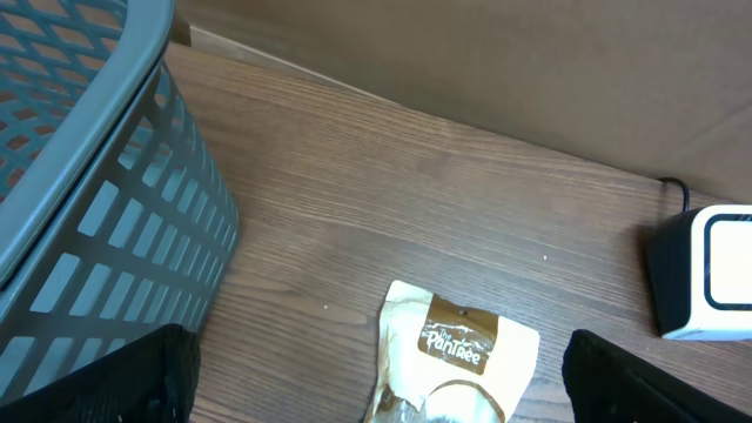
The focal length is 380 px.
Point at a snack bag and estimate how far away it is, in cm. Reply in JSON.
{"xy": [458, 353], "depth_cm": 35.7}
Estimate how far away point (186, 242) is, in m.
0.276
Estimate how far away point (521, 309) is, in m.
0.392
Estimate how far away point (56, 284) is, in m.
0.162
